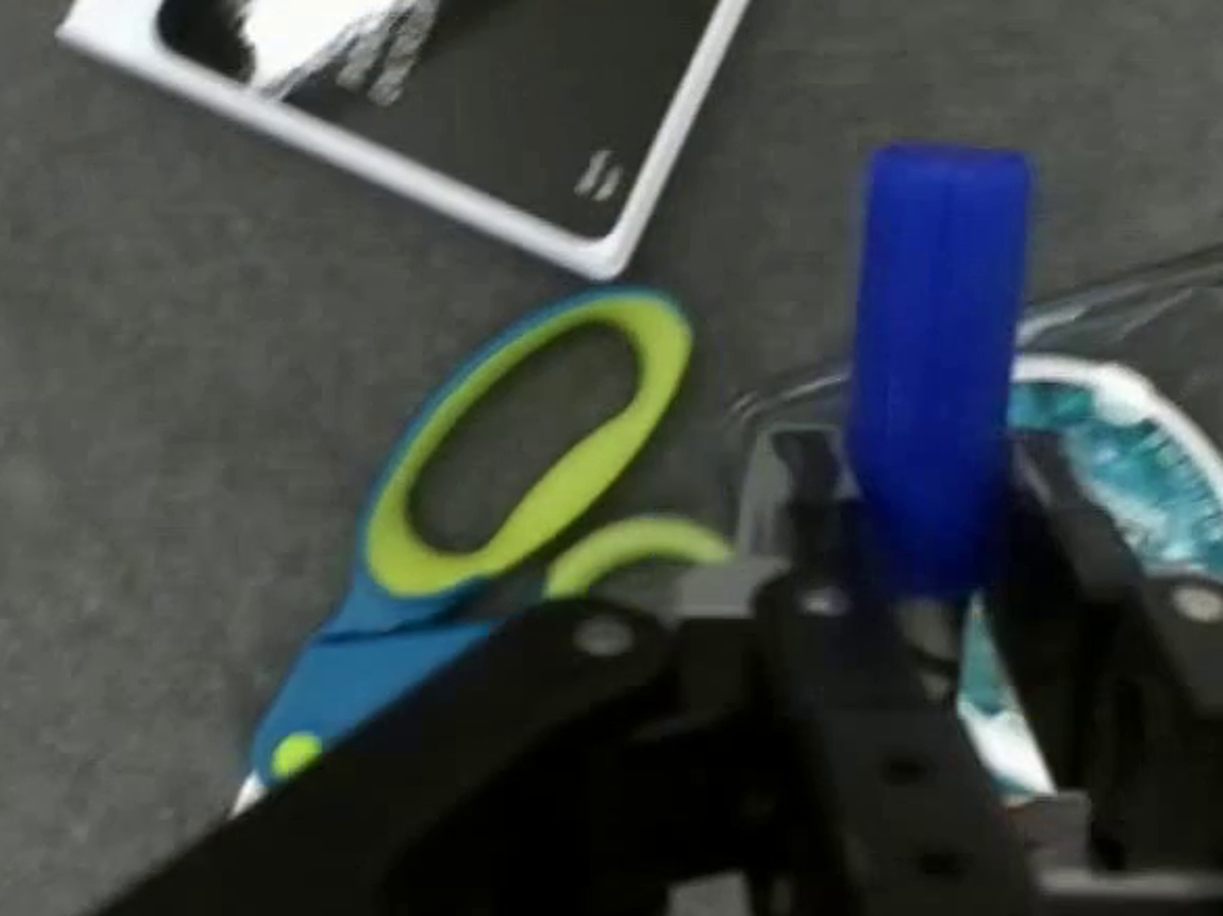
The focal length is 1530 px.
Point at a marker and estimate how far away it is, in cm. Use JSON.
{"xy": [941, 327], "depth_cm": 15.6}
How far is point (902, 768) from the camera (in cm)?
9.7
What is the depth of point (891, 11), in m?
0.316
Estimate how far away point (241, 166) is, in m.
0.312
